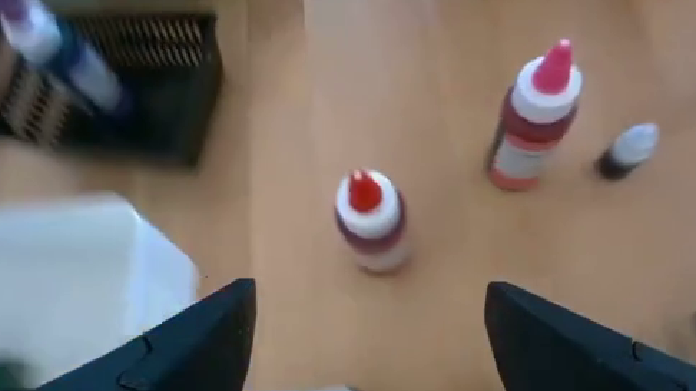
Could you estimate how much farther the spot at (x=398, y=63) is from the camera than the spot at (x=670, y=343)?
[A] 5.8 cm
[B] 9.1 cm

[B]

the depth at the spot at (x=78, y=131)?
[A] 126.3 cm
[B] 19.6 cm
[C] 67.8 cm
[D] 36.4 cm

[D]

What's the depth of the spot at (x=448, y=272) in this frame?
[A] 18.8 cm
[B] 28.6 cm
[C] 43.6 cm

[B]

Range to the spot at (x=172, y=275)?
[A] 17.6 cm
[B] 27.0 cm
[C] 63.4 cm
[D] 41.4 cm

[B]

